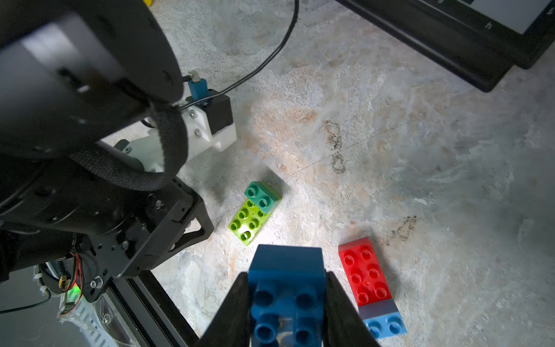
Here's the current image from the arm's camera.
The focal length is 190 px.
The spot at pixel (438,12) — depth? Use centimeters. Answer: 16.4 cm
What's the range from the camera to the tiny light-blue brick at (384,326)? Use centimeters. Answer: 15.9 cm
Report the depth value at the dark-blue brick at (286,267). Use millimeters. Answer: 86 mm
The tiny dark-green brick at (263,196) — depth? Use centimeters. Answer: 20.0 cm
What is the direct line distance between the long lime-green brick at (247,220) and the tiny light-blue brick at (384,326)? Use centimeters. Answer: 15.0 cm
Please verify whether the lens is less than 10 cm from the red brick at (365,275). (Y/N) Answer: N
